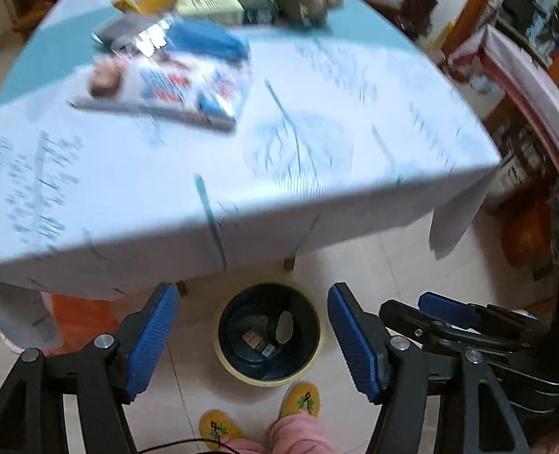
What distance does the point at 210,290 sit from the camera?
31.26 inches

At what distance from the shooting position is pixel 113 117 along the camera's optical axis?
0.198 meters

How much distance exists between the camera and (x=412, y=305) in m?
0.905

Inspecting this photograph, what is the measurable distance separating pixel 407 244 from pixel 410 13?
166.4 cm

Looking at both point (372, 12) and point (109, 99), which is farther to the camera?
point (372, 12)

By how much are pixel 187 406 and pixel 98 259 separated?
0.691 m

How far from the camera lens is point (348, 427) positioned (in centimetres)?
69.9

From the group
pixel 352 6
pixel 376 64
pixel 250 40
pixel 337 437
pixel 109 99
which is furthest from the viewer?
pixel 337 437

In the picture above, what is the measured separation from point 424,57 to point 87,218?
0.533m

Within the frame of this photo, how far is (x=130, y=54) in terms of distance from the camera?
0.193 meters

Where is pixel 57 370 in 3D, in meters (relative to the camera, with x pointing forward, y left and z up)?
(0.055, 0.066, -0.046)

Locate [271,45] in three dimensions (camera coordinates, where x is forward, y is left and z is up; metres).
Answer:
(0.277, 0.005, 0.217)

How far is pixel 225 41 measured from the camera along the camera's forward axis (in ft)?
0.711

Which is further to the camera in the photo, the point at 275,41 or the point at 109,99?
the point at 275,41

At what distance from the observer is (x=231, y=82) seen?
0.226 meters

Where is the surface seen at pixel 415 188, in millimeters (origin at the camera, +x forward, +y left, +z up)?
(268, -148, 40)

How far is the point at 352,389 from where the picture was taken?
0.753 metres

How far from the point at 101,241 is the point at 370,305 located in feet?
2.860

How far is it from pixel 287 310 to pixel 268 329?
0.077 metres

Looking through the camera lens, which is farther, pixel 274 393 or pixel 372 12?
pixel 274 393

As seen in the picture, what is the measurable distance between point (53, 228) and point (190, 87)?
162 mm

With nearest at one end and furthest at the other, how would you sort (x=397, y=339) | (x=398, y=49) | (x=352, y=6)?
(x=397, y=339) → (x=398, y=49) → (x=352, y=6)

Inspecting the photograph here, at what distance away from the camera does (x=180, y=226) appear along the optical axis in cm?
18.4
